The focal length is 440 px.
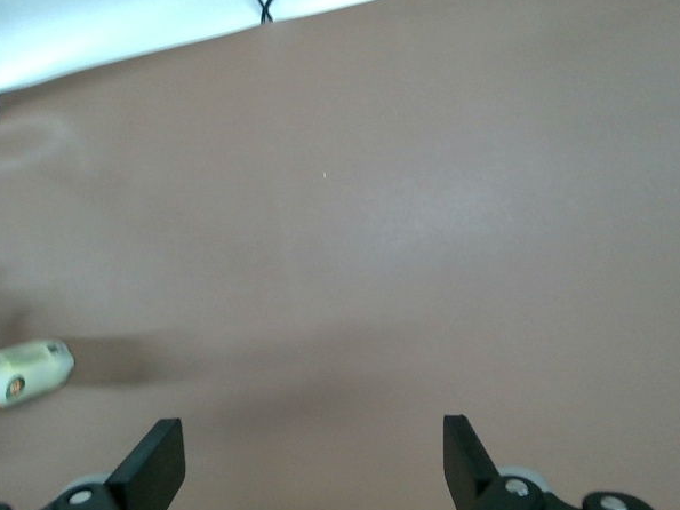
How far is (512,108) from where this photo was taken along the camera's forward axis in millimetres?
628

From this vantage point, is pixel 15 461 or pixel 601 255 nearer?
pixel 601 255

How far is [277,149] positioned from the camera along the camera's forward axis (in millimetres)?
653

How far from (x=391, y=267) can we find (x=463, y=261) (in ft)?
0.34

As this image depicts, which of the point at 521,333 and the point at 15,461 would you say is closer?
the point at 521,333

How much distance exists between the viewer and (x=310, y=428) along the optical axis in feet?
2.09

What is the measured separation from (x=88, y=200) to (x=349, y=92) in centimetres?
42.6

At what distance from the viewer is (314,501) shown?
635mm

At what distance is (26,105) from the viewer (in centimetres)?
68.5

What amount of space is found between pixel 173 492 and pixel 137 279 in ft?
1.92

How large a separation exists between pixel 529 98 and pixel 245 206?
43.6 cm

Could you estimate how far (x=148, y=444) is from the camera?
129 millimetres

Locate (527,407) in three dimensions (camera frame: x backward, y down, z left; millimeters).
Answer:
(-614, 215, -264)

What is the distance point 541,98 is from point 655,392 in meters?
0.44

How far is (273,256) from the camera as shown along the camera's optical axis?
64.9cm

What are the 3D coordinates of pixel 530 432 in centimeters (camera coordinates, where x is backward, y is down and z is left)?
(-61.3, 25.1, -26.9)

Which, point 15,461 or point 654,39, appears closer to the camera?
point 654,39

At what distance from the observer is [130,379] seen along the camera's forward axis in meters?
0.66

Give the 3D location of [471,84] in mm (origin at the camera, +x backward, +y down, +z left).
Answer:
(-634, -245, -188)

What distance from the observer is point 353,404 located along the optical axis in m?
0.63

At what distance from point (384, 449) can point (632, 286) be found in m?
0.42
